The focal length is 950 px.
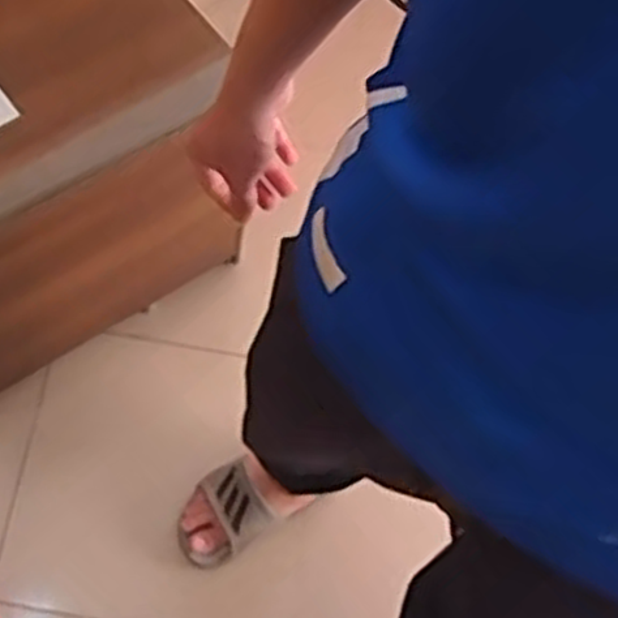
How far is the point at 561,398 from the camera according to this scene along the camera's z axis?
40.8 cm

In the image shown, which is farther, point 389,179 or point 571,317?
point 389,179

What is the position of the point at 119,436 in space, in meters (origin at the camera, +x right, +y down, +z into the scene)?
(-0.264, 0.177, 1.319)

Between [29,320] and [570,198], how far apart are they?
91.6 centimetres

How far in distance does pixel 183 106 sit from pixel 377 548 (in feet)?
2.089

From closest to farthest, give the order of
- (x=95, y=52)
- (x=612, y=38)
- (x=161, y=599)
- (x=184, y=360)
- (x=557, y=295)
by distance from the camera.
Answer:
(x=612, y=38) < (x=557, y=295) < (x=95, y=52) < (x=161, y=599) < (x=184, y=360)

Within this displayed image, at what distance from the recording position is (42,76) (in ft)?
3.431

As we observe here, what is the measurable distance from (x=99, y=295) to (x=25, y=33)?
0.342m

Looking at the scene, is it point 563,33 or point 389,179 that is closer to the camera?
point 563,33

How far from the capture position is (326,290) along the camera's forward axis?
1.817ft

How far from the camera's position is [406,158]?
1.461 feet

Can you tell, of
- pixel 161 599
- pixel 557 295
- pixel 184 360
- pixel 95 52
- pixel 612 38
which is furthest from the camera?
pixel 184 360

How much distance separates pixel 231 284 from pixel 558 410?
100.3cm

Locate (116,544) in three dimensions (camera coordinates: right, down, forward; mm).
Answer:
(-254, 310, 1259)

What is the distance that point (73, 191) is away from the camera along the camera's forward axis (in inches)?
39.68

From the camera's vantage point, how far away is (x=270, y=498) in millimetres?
1235

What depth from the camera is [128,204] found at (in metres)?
1.089

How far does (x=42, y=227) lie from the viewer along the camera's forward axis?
1.016 m

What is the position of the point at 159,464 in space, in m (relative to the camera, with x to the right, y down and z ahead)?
(-0.206, 0.213, 1.309)

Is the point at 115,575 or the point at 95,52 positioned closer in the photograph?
the point at 95,52

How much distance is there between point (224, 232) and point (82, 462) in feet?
1.224

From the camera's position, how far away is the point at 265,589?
1.259 m

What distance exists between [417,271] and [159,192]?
0.697 m
